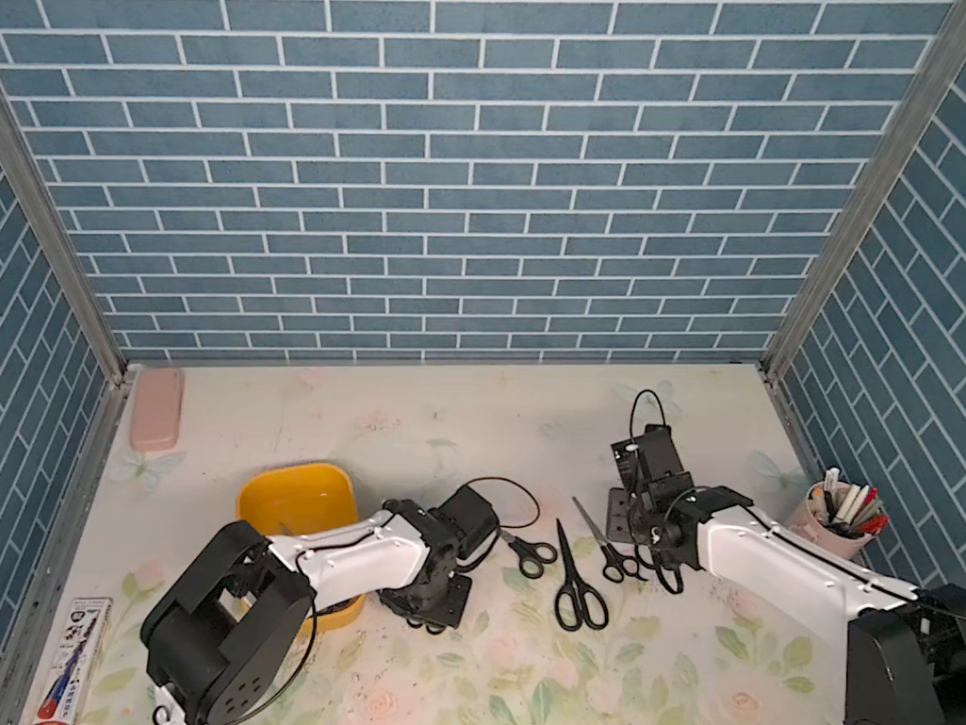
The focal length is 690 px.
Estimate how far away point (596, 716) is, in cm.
85.5
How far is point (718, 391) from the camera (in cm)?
122.3
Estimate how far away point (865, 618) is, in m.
0.48
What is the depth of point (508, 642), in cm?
91.6
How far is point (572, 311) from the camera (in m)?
1.19
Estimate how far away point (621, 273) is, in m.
1.12
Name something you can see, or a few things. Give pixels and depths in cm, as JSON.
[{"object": "pink pencil case", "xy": [155, 411], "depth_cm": 113.6}]
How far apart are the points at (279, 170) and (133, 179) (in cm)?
21.1
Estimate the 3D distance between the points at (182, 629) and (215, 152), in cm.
70.1
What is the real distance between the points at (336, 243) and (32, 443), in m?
0.54
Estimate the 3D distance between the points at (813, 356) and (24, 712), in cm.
128.2
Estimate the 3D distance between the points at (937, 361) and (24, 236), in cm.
125.7
